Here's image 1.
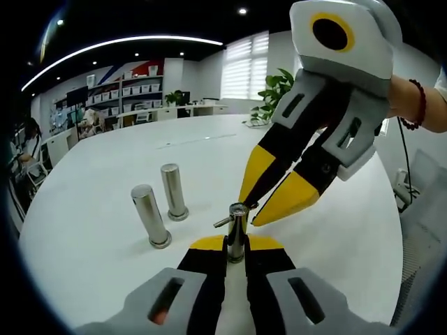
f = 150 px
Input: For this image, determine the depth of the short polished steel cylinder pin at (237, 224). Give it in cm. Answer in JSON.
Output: {"answer_cm": 9.8}
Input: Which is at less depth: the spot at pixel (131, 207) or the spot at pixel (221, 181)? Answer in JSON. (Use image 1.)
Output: {"answer": "spot at pixel (131, 207)"}
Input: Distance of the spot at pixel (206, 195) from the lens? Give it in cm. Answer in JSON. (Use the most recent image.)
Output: {"answer_cm": 20.8}
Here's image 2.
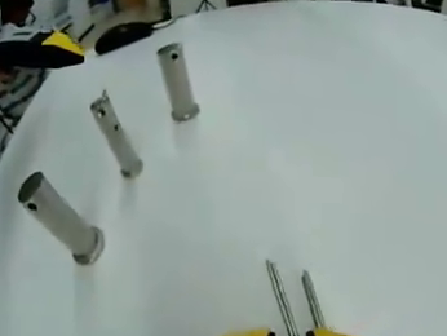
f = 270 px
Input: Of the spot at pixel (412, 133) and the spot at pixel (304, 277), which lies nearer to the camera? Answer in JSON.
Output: {"answer": "spot at pixel (304, 277)"}
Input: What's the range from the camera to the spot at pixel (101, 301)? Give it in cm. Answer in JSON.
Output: {"answer_cm": 13.5}
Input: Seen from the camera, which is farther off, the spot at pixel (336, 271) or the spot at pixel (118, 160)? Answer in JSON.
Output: {"answer": "spot at pixel (118, 160)"}
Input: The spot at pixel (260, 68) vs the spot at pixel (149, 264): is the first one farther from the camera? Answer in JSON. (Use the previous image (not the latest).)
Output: {"answer": true}
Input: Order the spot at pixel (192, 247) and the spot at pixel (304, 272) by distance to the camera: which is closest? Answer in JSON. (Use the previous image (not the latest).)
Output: {"answer": "spot at pixel (304, 272)"}
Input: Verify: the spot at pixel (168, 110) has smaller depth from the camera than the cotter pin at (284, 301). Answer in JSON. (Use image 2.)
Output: {"answer": false}
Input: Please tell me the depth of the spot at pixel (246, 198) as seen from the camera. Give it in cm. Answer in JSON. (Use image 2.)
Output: {"answer_cm": 16.7}
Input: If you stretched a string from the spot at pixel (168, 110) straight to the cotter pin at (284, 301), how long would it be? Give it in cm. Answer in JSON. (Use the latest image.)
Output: {"answer_cm": 19.5}
